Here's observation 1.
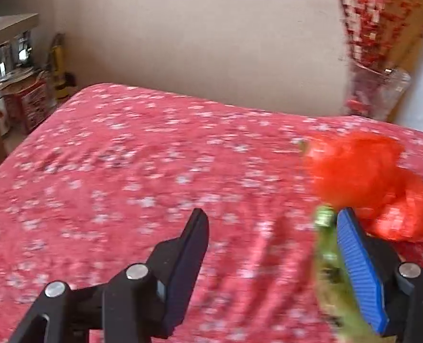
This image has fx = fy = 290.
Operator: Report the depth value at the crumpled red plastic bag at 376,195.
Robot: About 7.2 inches
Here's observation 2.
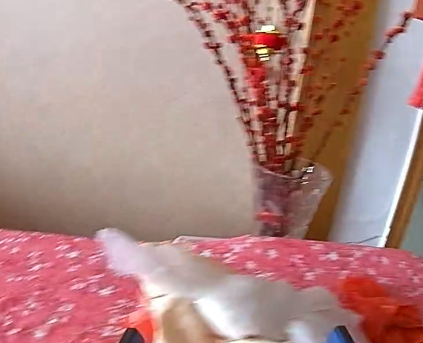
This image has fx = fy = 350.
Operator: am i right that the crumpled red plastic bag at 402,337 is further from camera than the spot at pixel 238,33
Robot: No
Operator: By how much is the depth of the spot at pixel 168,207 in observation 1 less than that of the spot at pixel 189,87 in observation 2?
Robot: 22.8 inches
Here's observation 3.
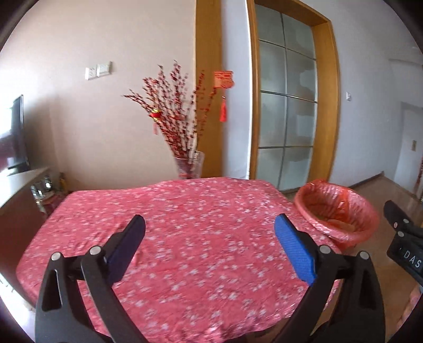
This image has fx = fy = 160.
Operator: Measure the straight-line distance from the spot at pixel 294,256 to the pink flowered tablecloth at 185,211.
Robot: About 12.7 inches
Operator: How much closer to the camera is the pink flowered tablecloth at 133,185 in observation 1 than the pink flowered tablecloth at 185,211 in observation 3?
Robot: 5.3 inches
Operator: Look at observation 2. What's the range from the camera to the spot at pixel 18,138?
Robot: About 32.0 inches
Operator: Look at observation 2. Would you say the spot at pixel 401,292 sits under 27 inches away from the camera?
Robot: Yes
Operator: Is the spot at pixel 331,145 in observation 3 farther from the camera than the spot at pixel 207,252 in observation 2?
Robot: Yes
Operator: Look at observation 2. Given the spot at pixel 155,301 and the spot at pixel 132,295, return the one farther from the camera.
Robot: The spot at pixel 132,295
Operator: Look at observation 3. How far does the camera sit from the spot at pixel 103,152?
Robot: About 33.6 inches
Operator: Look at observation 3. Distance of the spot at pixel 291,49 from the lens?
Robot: About 43.8 inches
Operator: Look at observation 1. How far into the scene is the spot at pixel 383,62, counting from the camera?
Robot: About 17.8 inches
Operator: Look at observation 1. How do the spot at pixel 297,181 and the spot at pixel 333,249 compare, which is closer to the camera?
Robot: The spot at pixel 333,249
